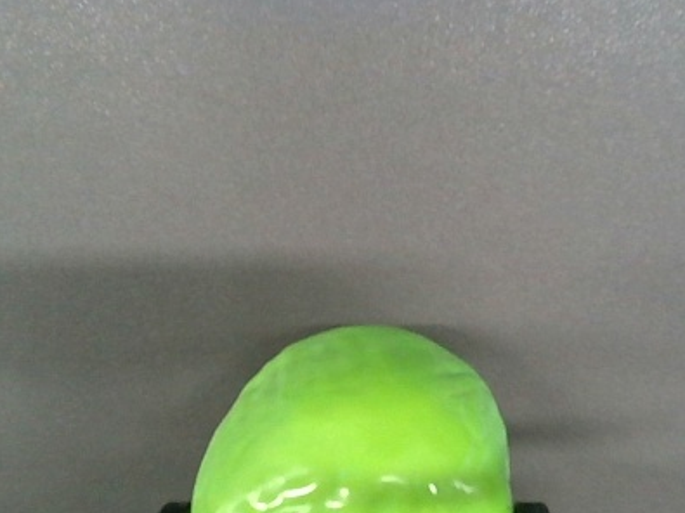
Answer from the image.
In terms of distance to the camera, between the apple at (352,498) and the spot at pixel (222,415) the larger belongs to the spot at pixel (222,415).
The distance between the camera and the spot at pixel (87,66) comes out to 17.7 centimeters.
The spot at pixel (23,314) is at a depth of 18.8 centimeters.
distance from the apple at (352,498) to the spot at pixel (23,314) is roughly 11.5 centimeters
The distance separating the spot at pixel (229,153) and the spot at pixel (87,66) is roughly 4.1 centimeters.
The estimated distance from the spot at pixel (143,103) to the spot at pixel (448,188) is 8.1 centimeters.
